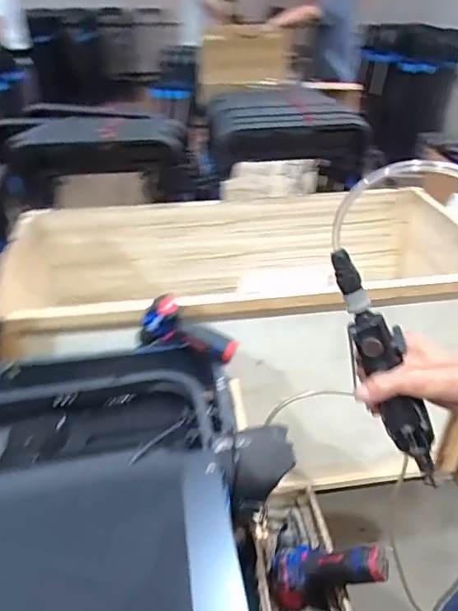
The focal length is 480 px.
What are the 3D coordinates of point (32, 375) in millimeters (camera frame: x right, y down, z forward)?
(-416, 152, 1038)

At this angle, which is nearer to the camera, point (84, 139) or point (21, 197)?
point (84, 139)

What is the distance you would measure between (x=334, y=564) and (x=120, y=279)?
122.3cm

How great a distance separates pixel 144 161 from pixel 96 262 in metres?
0.364

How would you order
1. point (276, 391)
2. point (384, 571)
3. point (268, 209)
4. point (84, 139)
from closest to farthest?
point (384, 571)
point (276, 391)
point (84, 139)
point (268, 209)

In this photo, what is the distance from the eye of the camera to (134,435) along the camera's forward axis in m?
0.686

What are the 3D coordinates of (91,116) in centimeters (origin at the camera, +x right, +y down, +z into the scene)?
(-43.0, -59.0, 162.2)

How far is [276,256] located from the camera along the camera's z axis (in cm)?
169.1

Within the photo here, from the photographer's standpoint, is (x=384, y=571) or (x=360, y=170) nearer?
(x=384, y=571)

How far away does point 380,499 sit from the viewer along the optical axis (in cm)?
149.4

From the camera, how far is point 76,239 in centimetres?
156.8

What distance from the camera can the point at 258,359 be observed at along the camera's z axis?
1.187m

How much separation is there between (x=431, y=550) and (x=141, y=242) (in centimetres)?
134.0

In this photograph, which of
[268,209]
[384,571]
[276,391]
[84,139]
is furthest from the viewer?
[268,209]

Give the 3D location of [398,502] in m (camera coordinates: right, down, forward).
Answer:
(0.562, 0.651, 1.482)

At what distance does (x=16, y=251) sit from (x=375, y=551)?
1.338m

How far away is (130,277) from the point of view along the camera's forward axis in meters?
1.689

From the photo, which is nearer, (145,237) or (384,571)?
(384,571)

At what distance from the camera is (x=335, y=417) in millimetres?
1299

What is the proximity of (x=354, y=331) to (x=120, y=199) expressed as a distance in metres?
1.352

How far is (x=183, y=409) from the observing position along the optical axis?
714mm

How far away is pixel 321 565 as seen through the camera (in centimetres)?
72.3

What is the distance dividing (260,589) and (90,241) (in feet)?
3.914
